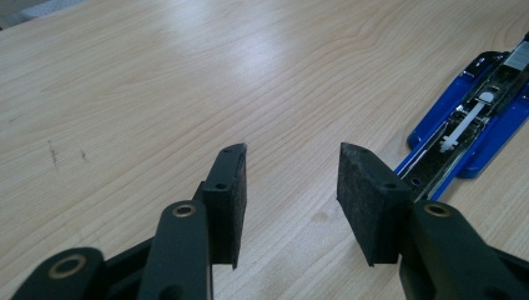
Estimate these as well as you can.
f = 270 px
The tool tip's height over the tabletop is 7.3 cm.
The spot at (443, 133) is 3.2 cm above the tabletop.
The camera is 16.9 cm above the tabletop.
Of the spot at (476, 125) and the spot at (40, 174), the spot at (476, 125) is higher.
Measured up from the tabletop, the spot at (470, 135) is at 3.2 cm.
